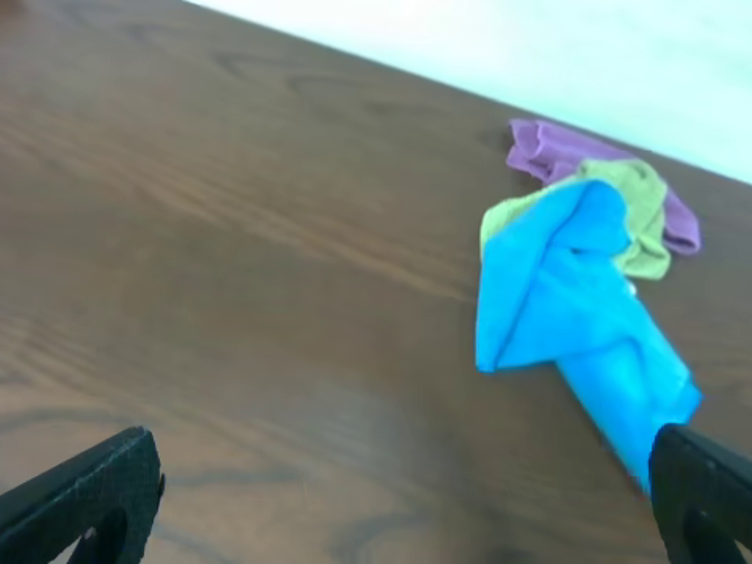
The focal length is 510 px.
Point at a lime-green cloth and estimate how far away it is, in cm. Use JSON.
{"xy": [629, 174], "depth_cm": 49.4}
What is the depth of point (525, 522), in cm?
34.2
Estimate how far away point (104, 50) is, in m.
0.576
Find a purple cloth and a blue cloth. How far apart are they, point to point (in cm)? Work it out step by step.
Purple cloth: at (552, 148), depth ≈ 55.4 cm
Blue cloth: at (563, 314), depth ≈ 41.6 cm
Offset across the image ≈ 17.5 cm
Depth offset = 55.4 - 41.6 = 13.8 cm
Distance = √(offset across the image² + depth offset²) = √(17.5² + 13.8²) = 22.3 cm
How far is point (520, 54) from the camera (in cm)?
62.9
